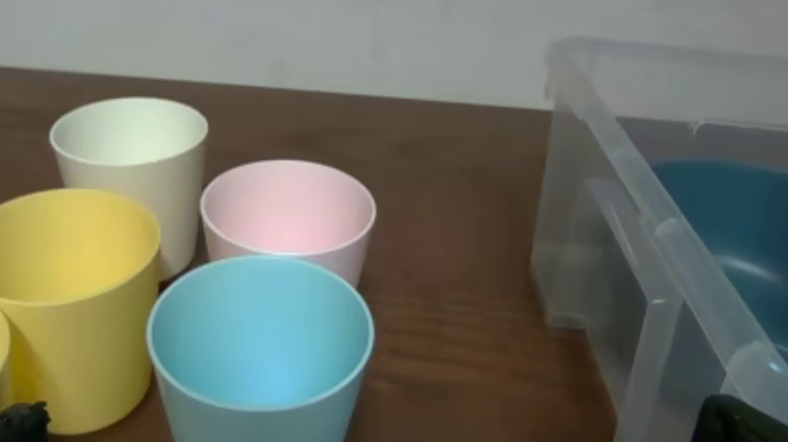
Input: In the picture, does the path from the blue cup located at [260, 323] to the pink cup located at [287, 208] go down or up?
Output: up
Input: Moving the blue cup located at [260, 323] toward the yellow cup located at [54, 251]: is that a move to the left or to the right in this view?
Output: left
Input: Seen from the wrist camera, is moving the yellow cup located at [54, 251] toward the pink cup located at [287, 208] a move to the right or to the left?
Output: right
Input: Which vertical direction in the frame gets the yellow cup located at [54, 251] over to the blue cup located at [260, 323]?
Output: down
